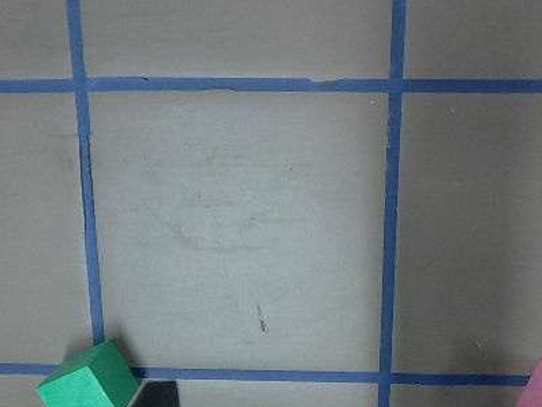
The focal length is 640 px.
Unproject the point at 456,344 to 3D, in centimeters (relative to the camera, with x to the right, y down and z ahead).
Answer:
(15.1, 11.5, 50.6)

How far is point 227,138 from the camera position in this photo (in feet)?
1.634

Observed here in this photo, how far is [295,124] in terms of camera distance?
49.0 cm

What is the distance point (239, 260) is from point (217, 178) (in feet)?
0.223

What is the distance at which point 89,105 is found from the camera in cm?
50.6

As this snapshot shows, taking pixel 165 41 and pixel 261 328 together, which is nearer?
pixel 165 41

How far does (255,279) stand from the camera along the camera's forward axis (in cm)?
51.6

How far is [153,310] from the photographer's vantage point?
532 mm

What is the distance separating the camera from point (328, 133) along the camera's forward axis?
48.8cm

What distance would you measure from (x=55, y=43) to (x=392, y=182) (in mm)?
275

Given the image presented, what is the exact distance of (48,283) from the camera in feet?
1.766

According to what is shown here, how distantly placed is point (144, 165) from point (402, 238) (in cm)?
21.0

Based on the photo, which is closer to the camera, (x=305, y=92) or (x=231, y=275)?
(x=305, y=92)

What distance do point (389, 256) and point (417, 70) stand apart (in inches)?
5.66

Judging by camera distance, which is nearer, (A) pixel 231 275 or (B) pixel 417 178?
(B) pixel 417 178

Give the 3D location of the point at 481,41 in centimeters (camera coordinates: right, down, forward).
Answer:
(15.4, -11.8, 46.2)

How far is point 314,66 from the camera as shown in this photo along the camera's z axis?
480 mm

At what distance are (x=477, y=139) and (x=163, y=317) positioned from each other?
28.9 cm

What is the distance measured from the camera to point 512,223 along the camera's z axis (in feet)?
1.585

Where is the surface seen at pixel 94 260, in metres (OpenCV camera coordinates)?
(-0.142, 0.046, 0.530)

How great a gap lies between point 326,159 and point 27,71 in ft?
0.776
